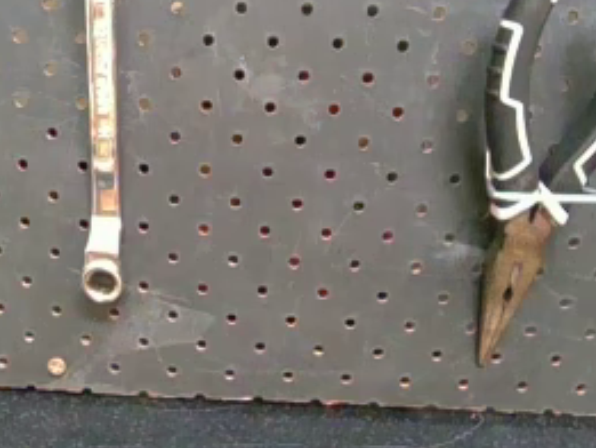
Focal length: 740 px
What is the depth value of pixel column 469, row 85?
0.308 m
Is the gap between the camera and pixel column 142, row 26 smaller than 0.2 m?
nope
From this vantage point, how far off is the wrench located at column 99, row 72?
0.291 m
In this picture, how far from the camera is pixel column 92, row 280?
0.316 m
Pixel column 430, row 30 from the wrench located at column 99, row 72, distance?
0.132 m
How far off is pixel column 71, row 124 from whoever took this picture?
0.303 m
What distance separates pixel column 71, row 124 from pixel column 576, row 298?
0.227 m
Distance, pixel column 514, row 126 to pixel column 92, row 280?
0.183 m
